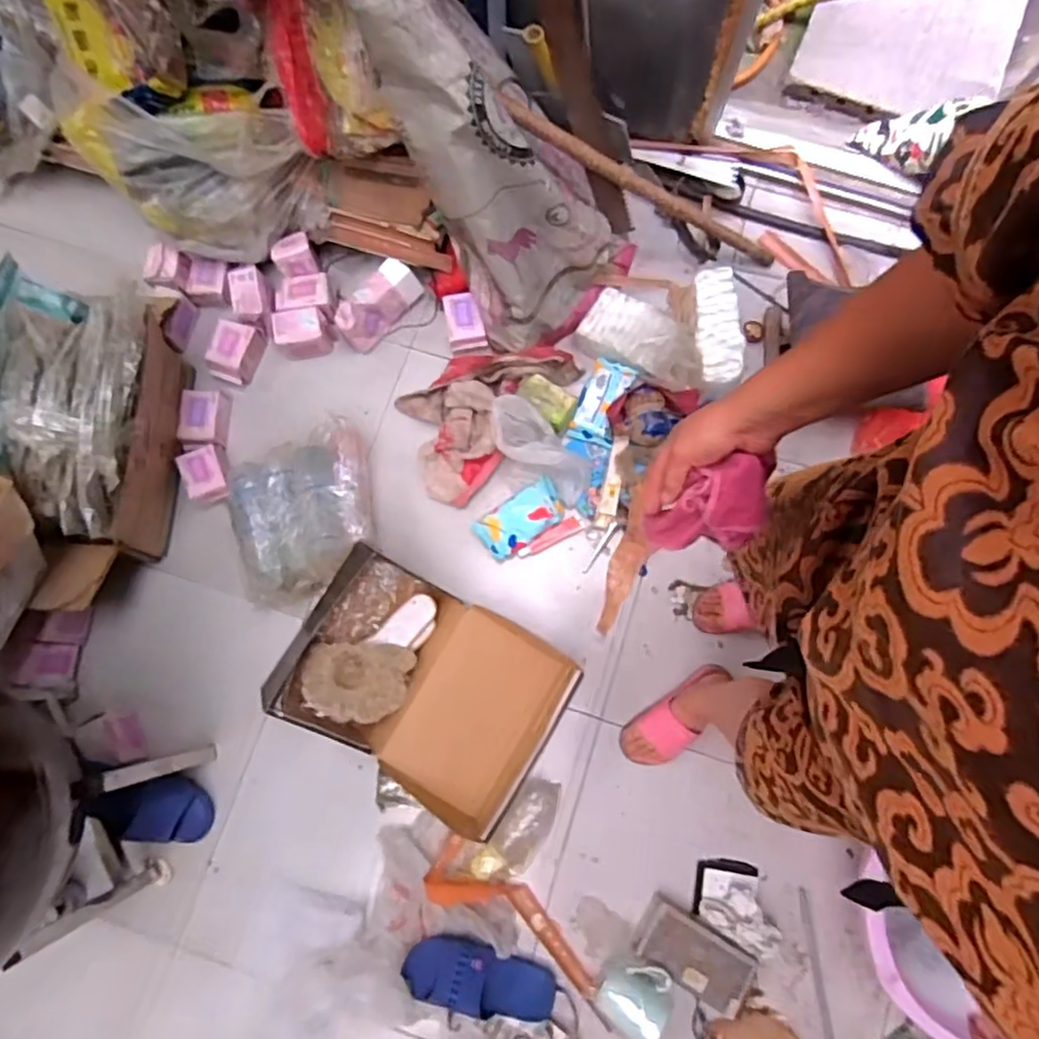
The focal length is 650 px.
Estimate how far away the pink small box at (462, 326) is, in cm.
131.7
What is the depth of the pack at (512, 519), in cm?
128.8
